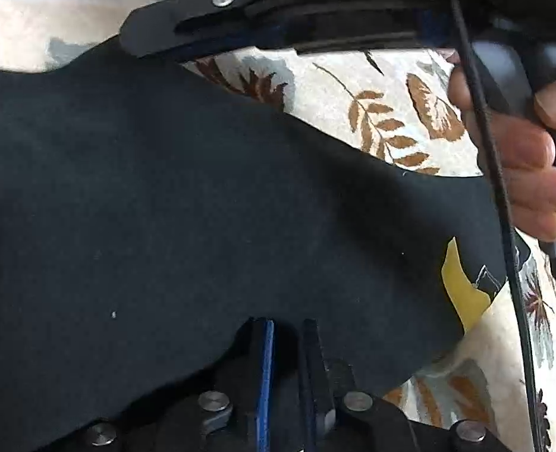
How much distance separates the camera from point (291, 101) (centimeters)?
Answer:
That's 21.3 centimeters.
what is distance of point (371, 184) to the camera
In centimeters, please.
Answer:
About 18.6 centimeters from the camera.
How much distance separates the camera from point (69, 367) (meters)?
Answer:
0.080 meters.
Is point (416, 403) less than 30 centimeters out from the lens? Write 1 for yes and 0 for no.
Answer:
1
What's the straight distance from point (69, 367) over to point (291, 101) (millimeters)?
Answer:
Approximately 185 millimeters.
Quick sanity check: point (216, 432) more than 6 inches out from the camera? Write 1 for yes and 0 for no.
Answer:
0
